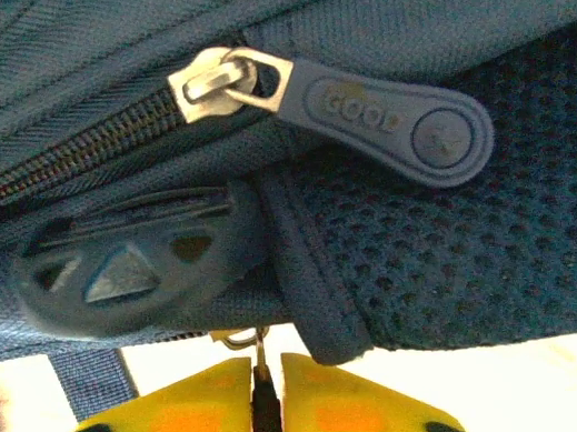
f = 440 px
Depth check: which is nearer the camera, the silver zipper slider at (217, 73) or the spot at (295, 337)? The silver zipper slider at (217, 73)
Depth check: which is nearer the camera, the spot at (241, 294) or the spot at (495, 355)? The spot at (241, 294)
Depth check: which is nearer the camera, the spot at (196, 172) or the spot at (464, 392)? The spot at (196, 172)
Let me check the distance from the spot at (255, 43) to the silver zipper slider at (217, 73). 0.8 cm
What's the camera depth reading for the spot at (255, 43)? 7.4 cm
